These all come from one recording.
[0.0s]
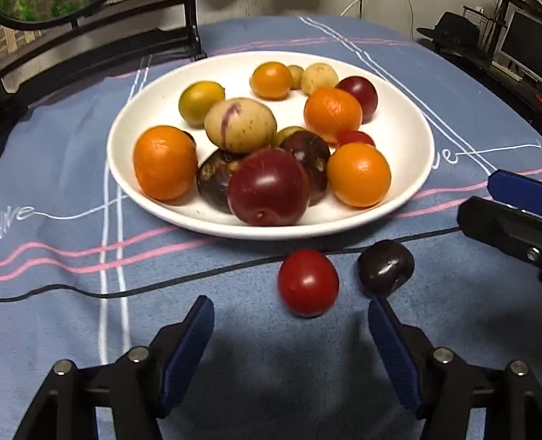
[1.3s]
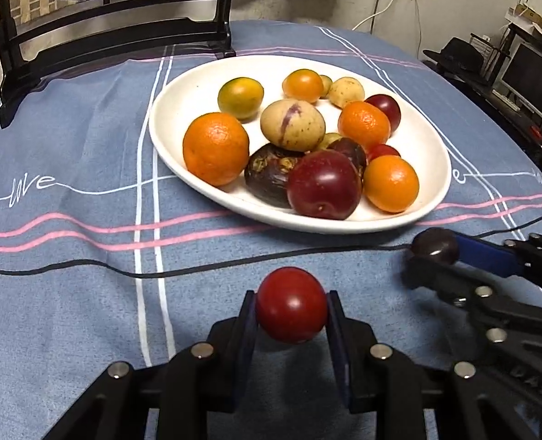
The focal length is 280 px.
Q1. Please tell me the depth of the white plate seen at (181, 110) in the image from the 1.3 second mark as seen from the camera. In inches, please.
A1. It's about 8.9 inches away.

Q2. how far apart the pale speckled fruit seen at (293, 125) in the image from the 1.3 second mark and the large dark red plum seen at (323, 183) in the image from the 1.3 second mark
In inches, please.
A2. That's roughly 1.7 inches.

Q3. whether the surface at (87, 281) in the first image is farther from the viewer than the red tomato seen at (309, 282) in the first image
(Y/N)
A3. Y.

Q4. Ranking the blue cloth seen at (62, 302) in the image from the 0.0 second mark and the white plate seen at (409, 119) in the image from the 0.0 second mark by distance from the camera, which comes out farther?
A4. Probably the white plate.

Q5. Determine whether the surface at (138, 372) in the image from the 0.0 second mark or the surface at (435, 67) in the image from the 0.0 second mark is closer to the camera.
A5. The surface at (138, 372) in the image from the 0.0 second mark is the nearer one.

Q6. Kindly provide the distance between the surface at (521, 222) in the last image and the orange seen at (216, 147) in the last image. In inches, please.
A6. About 11.7 inches apart.

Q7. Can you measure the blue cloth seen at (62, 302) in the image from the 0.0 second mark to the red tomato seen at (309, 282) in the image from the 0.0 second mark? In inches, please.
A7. The distance is about 5.8 inches.

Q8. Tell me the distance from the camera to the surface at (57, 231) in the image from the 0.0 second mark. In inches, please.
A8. Around 6.6 inches.

